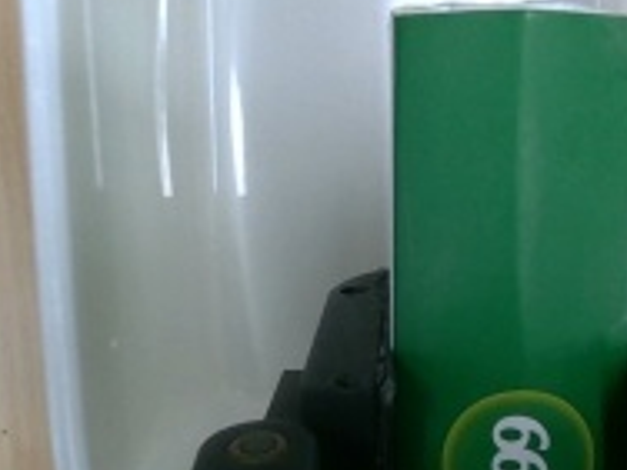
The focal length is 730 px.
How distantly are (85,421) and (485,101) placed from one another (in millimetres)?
251

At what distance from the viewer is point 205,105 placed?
11.14 inches

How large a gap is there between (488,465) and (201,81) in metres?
0.227

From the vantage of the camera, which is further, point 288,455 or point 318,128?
point 318,128

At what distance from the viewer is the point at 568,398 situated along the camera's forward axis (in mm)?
78

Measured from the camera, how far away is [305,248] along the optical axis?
284 mm

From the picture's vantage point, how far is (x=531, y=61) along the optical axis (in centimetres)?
7.6

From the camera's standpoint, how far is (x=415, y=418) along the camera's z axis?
0.083m

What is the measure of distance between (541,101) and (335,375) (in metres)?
0.038

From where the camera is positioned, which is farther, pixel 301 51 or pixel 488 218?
pixel 301 51

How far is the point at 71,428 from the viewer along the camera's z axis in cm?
28.8

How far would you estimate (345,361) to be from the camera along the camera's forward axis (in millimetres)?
84

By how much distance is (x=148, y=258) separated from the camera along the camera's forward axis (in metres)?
0.284

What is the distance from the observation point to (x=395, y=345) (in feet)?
0.280

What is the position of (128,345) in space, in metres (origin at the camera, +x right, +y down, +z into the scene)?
(-0.068, 0.042, 0.288)

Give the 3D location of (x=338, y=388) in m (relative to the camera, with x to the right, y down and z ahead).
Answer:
(0.003, 0.017, 0.079)

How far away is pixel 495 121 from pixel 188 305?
0.726 ft

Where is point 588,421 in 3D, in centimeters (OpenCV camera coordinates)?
(3.2, 2.1, 7.8)

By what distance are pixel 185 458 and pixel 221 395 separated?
2.9 cm

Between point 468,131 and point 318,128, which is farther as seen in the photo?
point 318,128
